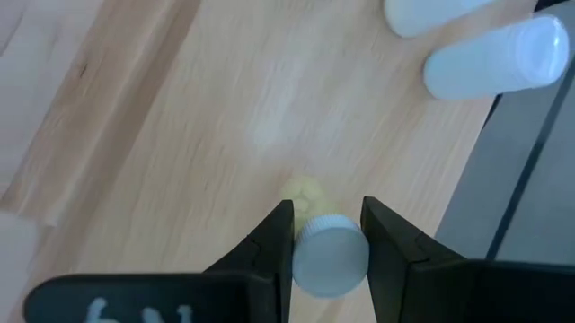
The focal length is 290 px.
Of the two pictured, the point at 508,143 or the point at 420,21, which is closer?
the point at 420,21

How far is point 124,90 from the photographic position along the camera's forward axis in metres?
0.27

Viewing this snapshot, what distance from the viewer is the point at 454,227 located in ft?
4.36

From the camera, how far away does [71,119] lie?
0.834 feet

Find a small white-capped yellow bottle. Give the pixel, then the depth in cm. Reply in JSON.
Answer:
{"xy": [331, 258], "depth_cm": 9.0}

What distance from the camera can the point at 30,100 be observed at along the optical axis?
24.4 cm

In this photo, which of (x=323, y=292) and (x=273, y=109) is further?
(x=273, y=109)

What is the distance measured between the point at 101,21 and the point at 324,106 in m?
0.23

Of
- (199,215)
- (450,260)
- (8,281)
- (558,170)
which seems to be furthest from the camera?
(558,170)

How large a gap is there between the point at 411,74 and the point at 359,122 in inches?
1.95

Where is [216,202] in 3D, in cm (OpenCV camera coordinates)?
(-3.9, 2.1, 15.5)

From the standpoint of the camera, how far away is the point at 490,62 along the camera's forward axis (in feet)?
0.47

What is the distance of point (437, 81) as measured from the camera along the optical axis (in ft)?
0.58

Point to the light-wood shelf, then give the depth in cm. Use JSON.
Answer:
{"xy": [180, 135], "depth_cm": 14.6}

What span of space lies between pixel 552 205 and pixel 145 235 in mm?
1790

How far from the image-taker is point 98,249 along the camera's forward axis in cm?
13.3

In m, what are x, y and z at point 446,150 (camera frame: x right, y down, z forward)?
(0.109, -0.009, 0.203)

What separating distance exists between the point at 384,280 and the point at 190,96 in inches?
4.83

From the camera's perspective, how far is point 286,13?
0.16 meters
